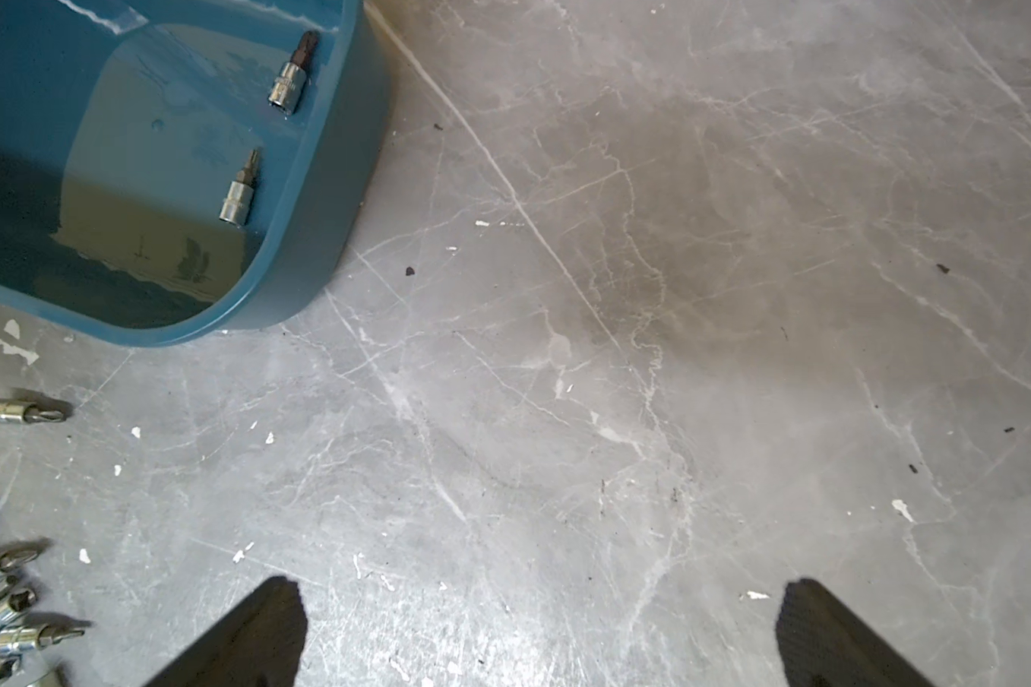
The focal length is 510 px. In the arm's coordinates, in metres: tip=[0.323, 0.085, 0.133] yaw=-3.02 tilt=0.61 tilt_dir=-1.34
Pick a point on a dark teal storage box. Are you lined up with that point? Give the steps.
Dark teal storage box: at (47, 20)
Where the gripper would land if it went straight down: (553, 481)
Error right in the picture ≈ -0.258 m
Error up in the picture ≈ 0.208 m
Picture right, in the arm's axes = (cos(yaw), sin(yaw)) = (cos(-3.02), sin(-3.02)) = (-0.993, -0.121)
Picture up, in the arm's axes = (-sin(yaw), cos(yaw)) = (0.121, -0.993)
Move = error right × picture right + error up × picture up = -0.258 × (-0.993, -0.121) + 0.208 × (0.121, -0.993) = (0.281, -0.175) m
Target = tip + move = (0.323, 0.085) + (0.281, -0.175) = (0.604, -0.090) m
Distance to move = √(0.281² + (-0.175)²) = 0.331 m
Lined up (within 0.02 m)? 0.331 ≥ 0.02, so no
